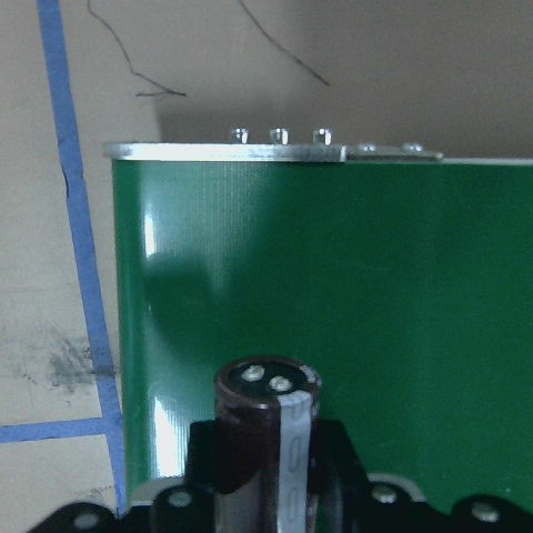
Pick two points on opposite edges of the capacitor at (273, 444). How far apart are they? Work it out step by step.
True size ≈ 2.7 cm
Edges: (215, 444), (310, 444)
Size in pixels = 310 - 215 = 95 px
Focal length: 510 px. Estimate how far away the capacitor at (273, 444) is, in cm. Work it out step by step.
Depth = focal length * true size / size in pixels = 510 * 2.7 / 95 = 14.5 cm
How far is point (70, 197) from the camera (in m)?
0.246
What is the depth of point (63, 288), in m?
0.257
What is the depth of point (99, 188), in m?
0.245
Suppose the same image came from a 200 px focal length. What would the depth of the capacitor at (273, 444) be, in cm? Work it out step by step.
Depth = focal length * true size / size in pixels = 200 * 2.7 / 95 = 5.7 cm
